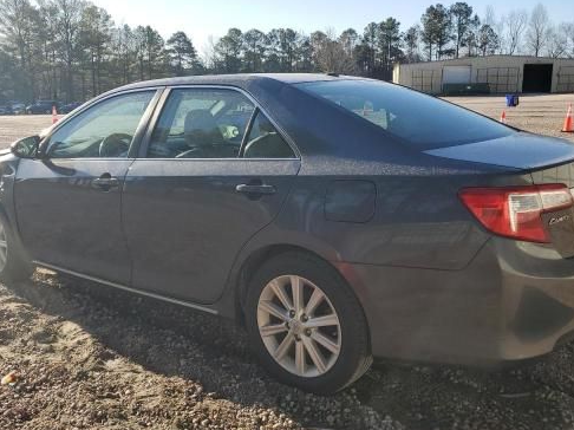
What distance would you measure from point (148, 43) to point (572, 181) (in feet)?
268

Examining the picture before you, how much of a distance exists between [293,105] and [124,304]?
2.18 m

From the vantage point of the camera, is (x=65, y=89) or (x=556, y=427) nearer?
(x=556, y=427)

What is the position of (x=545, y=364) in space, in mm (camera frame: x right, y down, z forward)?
(1441, 835, 3309)

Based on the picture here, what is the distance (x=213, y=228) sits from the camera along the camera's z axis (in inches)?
131

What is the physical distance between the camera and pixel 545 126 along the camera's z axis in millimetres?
18573

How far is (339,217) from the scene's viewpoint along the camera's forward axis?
9.25ft

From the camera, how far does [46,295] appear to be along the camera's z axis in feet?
15.3

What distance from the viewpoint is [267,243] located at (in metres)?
3.07

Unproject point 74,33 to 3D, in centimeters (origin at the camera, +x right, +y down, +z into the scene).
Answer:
(-2552, -2180, 7160)

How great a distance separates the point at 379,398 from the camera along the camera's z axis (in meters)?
3.06

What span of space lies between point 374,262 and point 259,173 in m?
0.83

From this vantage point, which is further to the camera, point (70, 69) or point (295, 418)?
point (70, 69)

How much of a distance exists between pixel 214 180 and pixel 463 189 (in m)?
1.40

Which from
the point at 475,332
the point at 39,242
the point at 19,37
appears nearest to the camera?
the point at 475,332

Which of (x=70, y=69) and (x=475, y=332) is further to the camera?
(x=70, y=69)

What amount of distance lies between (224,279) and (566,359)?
1.98 meters

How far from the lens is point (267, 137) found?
3.26m

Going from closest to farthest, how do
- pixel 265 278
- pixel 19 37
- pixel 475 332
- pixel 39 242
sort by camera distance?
pixel 475 332 < pixel 265 278 < pixel 39 242 < pixel 19 37

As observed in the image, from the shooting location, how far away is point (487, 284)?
2.50m

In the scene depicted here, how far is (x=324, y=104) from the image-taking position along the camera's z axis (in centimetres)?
317

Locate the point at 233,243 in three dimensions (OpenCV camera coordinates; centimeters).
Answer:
(-29, 16, 323)

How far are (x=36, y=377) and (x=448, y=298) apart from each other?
235 centimetres
